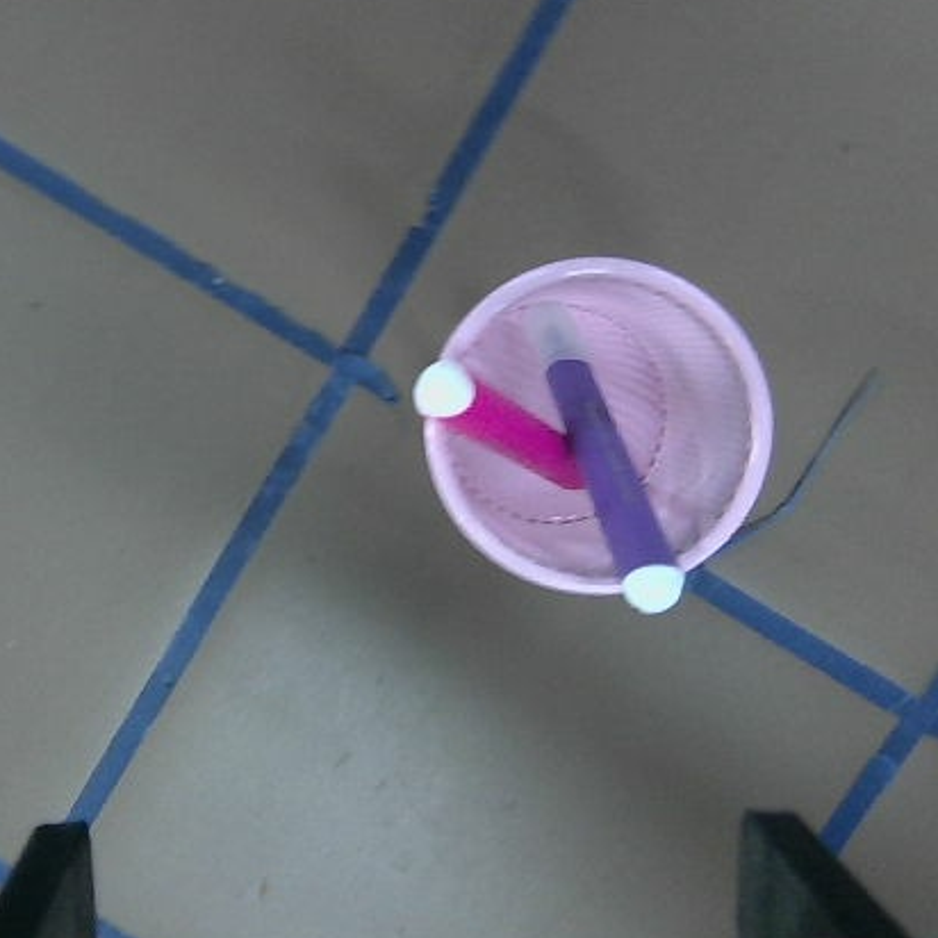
how much sideways and how much vertical for the gripper to target the purple pen at (652, 581)
Round it.
Right 8cm; up 1cm
I need to know whether the pink pen at (449, 395) is less than 40cm from the hand's fingertips. (Y/N)
Y
depth from camera for the purple pen at (652, 581)
Round it.
30cm
